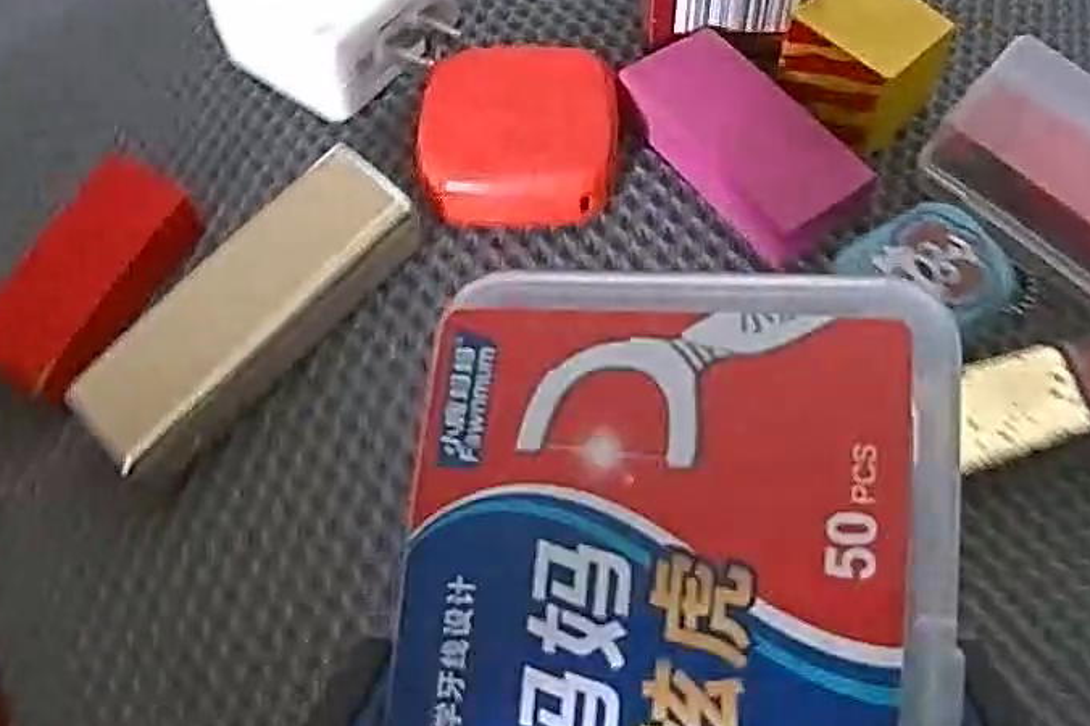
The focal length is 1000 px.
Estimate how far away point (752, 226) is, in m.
0.202
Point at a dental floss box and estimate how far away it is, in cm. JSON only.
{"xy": [684, 696], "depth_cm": 9.7}
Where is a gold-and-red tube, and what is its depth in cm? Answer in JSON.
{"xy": [1087, 389], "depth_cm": 19.0}
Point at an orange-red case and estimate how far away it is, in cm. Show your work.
Position in the image: (523, 139)
Opposite edges: (415, 137), (623, 137)
Size in pixels = 623 - 415 = 208 px
True size ≈ 4.4 cm
Distance from the camera = focal length * true size / size in pixels = 1000 * 4.4 / 208 = 21.2 cm
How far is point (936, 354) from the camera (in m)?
0.110
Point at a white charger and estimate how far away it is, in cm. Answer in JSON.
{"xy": [337, 26], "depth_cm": 20.0}
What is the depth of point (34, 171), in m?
0.206
